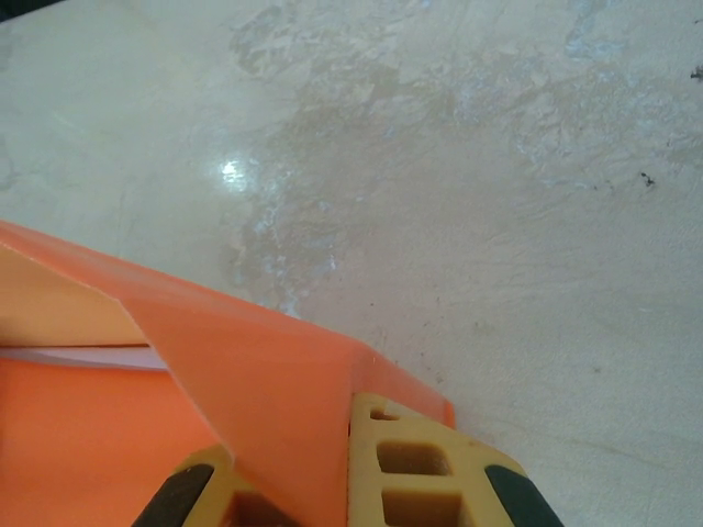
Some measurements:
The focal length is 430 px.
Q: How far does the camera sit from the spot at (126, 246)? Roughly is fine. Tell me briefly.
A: About 14 inches from the camera.
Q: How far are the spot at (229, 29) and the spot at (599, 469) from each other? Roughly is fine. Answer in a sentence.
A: It's about 17 inches.
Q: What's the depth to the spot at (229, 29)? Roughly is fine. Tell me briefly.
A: Roughly 16 inches.
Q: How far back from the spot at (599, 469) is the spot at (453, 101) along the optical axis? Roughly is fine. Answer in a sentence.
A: I'd say 4 inches.
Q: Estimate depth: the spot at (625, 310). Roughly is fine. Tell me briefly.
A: Somewhere near 8 inches.
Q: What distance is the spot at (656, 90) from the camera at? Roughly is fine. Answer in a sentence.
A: The depth is 10 inches.
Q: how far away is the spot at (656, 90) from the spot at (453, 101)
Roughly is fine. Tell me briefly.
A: About 5 inches, straight-line.
